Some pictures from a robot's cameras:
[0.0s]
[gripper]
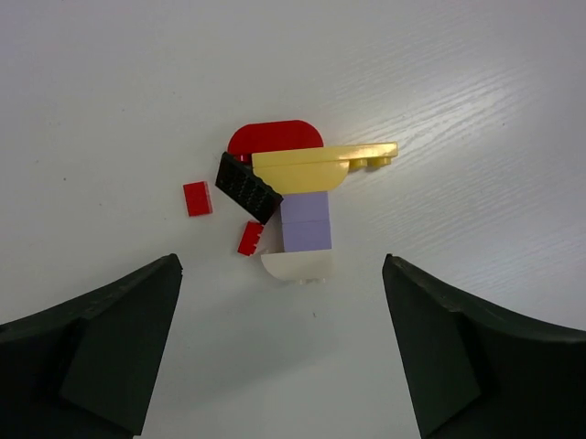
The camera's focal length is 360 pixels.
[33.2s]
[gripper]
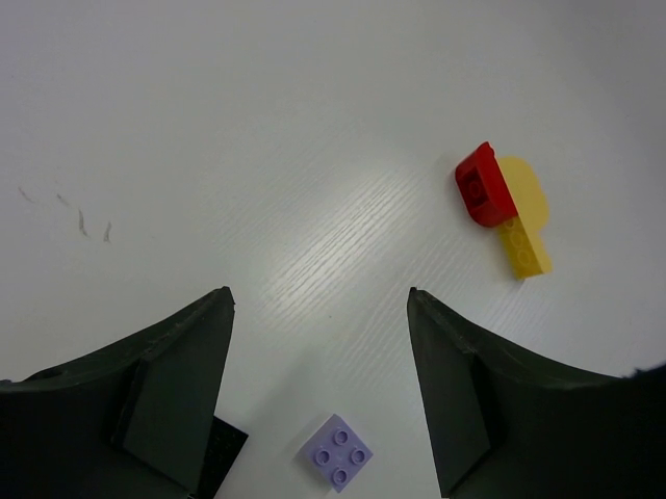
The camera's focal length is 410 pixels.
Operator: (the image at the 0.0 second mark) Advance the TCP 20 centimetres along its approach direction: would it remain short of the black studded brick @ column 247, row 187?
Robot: no
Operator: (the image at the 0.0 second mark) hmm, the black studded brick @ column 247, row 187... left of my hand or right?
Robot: left
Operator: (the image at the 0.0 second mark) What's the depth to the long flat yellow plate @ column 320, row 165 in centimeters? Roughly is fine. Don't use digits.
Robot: twenty-three centimetres
